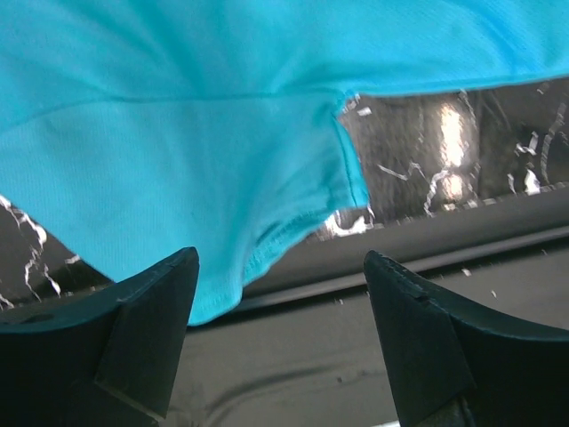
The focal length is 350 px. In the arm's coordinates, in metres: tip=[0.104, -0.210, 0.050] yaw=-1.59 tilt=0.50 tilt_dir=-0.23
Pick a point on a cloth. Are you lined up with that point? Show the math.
Cloth: pixel (169, 124)
Going straight down, the gripper lands at: (274, 230)
Offset right in the picture ≈ -0.047 m
Offset up in the picture ≈ 0.053 m
Picture right, in the arm's axes = (cos(yaw), sin(yaw)) = (cos(-1.59), sin(-1.59)) = (-0.019, -1.000)
Picture up, in the arm's axes = (-sin(yaw), cos(yaw)) = (1.000, -0.019)
Move = offset right × picture right + offset up × picture up = -0.047 × (-0.019, -1.000) + 0.053 × (1.000, -0.019) = (0.054, 0.046) m
New position = tip + move = (0.104, -0.210) + (0.054, 0.046) = (0.158, -0.164) m
Distance to move = √(0.054² + 0.046²) = 0.071 m
Lined up (within 0.02 m)? 0.071 ≥ 0.02, so no
